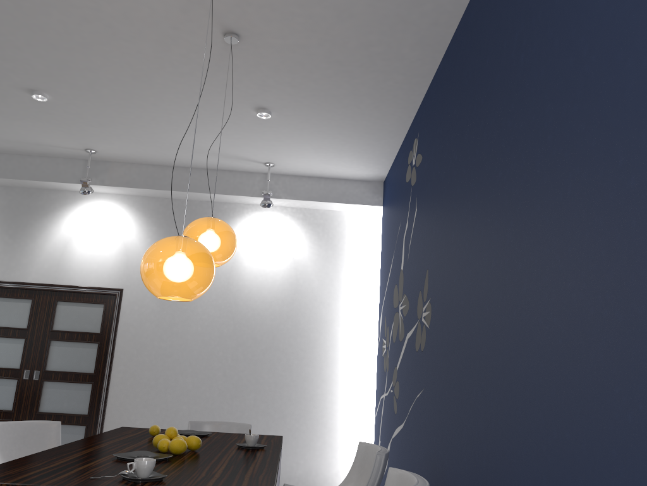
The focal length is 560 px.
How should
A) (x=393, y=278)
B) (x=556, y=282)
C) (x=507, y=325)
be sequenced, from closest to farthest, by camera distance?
1. (x=556, y=282)
2. (x=507, y=325)
3. (x=393, y=278)

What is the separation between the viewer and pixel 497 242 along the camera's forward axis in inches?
104

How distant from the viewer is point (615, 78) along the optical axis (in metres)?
1.72

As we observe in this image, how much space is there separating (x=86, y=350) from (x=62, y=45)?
11.7 ft

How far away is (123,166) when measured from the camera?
21.5ft

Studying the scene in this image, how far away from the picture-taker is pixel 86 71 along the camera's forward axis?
179 inches

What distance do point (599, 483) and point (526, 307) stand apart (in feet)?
2.50

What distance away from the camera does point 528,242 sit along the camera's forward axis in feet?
7.52

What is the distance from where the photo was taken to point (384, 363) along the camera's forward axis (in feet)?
18.7

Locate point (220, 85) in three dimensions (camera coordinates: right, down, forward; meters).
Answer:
(-0.86, -1.31, 4.66)

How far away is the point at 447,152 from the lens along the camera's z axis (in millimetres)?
3742

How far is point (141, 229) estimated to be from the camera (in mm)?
6713

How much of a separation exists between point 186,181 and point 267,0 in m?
3.36

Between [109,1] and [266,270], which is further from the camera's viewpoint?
[266,270]

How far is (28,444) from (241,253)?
11.2 ft

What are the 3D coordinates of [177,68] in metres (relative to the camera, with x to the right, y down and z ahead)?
(-1.15, -1.38, 4.43)

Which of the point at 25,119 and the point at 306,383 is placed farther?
the point at 306,383

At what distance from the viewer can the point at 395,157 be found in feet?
19.4

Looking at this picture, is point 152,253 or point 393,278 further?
point 393,278

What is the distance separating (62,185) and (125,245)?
1.00 metres

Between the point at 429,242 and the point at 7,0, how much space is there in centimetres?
330

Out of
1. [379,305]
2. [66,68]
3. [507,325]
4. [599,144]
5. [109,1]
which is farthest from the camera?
[379,305]

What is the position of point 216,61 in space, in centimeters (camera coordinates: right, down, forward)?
(-82, -139, 430)
